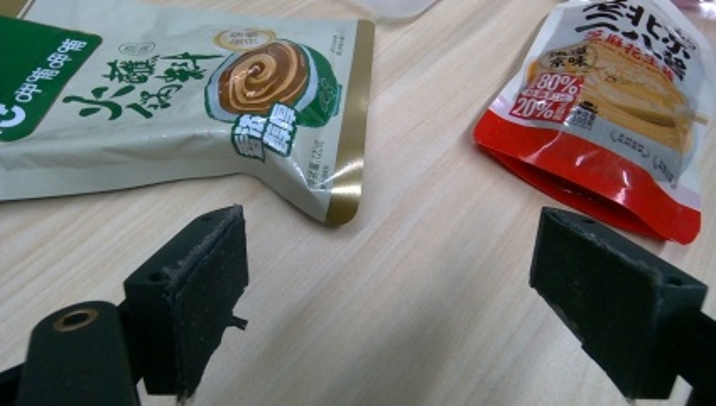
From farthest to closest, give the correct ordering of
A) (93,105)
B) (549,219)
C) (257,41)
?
(257,41), (93,105), (549,219)

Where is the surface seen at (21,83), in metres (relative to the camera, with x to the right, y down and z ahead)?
(-0.144, -0.051, 0.156)

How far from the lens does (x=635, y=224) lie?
5.63 inches

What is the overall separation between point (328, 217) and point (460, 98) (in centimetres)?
9.4

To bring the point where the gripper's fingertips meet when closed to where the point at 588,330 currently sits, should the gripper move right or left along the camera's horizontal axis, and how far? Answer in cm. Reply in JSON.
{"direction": "right", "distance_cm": 3.9}

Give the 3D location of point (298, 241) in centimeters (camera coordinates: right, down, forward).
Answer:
(-2.3, 1.4, 13.9)

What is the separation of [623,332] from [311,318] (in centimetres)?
8.9

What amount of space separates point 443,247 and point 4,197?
164 mm

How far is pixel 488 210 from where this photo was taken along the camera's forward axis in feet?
0.49

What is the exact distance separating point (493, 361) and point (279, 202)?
0.10 metres

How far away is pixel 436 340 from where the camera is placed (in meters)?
0.12

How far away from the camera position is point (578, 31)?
0.612ft

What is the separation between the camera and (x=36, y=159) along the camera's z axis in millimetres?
135

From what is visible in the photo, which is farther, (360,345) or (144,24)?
(144,24)

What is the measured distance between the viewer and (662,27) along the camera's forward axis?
0.626 feet

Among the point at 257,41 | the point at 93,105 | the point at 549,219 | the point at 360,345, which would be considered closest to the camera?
the point at 549,219

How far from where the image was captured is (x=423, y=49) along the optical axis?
19.6 centimetres

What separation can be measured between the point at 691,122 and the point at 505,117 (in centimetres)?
8.7

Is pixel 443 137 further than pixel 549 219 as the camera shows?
Yes

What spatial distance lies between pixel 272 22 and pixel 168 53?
0.06 m

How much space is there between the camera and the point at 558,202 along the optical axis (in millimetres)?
154

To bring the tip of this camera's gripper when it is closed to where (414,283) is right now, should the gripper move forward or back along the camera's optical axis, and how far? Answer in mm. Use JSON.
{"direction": "forward", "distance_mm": 20}

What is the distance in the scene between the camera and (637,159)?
0.474 feet

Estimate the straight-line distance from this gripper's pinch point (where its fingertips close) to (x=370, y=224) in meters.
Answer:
0.03

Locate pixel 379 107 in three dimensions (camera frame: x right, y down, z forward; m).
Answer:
(0.010, -0.046, 0.174)

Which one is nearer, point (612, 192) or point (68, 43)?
point (612, 192)

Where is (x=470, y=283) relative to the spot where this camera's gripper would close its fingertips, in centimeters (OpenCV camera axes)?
(3.2, 2.2, 2.1)
